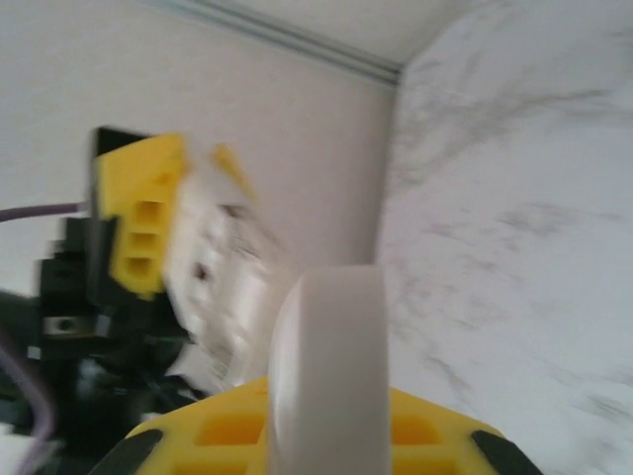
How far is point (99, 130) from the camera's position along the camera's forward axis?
217 mm

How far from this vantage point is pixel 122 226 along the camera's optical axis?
0.467 feet

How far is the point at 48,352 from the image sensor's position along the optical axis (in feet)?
0.527

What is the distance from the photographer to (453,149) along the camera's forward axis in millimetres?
522

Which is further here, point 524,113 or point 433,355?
point 433,355

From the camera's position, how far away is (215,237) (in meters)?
0.126

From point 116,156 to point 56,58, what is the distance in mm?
635

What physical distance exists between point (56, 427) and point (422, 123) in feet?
1.933

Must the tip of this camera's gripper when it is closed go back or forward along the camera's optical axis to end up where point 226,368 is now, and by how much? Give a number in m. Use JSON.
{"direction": "forward", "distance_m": 0.029}

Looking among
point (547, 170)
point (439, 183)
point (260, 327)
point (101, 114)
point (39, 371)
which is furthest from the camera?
point (101, 114)

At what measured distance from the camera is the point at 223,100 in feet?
2.295

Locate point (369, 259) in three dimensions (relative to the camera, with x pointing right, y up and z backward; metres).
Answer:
(0.104, -0.037, -0.762)

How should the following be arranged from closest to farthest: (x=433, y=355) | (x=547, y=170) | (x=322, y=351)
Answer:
(x=322, y=351) → (x=547, y=170) → (x=433, y=355)

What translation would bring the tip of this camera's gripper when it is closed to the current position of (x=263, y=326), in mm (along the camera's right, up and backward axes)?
(-16, 12, -17)

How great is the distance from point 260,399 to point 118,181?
0.108 metres

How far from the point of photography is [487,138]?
46.0cm

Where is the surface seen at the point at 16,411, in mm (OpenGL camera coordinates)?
(-173, -98, -222)

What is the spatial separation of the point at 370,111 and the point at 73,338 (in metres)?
0.726

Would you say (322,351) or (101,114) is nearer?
(322,351)

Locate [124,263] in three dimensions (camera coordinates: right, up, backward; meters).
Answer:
(-0.074, -0.009, -0.149)

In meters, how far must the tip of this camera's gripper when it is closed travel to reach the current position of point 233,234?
0.052

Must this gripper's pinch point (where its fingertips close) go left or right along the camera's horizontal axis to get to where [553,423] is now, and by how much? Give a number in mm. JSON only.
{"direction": "right", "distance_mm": 189}

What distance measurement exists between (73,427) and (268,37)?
693mm

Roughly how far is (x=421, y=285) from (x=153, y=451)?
501 millimetres

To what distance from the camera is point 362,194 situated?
769mm

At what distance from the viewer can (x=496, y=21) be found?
19.18 inches

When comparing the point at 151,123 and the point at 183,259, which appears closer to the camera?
the point at 183,259
